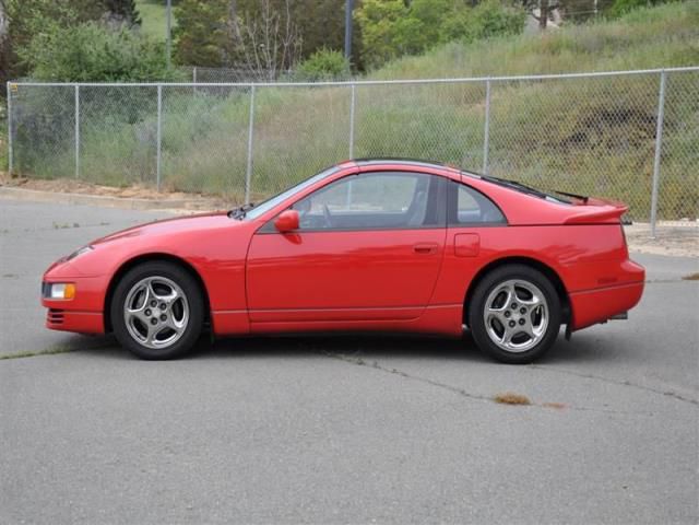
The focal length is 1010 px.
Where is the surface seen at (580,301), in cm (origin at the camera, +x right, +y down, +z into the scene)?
(163, 27, 712)

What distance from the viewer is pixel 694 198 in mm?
15477

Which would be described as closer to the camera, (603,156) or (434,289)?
(434,289)

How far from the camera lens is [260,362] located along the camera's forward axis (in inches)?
285

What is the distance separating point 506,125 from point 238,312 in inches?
490

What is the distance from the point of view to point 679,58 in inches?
796

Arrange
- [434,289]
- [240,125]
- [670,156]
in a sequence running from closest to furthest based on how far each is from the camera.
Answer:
[434,289] → [670,156] → [240,125]

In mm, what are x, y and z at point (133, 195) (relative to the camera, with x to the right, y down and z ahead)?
(-4306, -1341, 20094)

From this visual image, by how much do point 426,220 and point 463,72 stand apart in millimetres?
17268

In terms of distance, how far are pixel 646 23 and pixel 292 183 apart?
11687 millimetres

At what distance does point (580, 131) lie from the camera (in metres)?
18.0

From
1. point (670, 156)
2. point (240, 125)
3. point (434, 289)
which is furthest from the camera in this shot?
point (240, 125)

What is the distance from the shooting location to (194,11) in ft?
223

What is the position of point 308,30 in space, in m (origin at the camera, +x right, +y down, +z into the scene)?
(-2.47, -14.01, 60.75)

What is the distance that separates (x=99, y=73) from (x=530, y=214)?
18080mm

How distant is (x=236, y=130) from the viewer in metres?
20.8

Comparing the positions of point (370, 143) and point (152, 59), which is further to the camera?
point (152, 59)

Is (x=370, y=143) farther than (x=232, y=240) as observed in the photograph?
Yes

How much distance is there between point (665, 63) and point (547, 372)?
14.8 meters

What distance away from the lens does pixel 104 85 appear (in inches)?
813

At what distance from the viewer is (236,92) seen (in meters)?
22.6

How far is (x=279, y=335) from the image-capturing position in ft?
24.1

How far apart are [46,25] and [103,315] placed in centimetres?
2161
